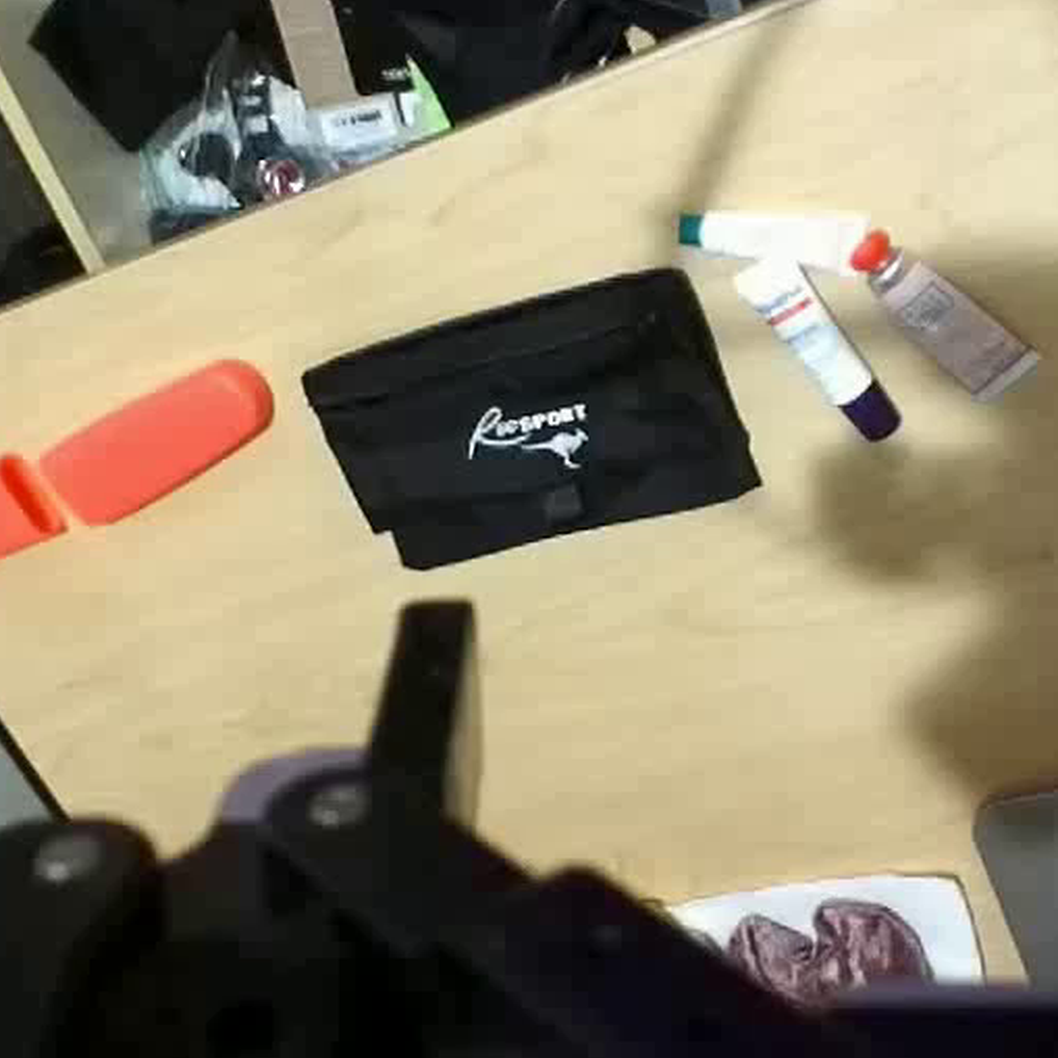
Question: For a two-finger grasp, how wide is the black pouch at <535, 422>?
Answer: I'd put it at 3.9 inches.

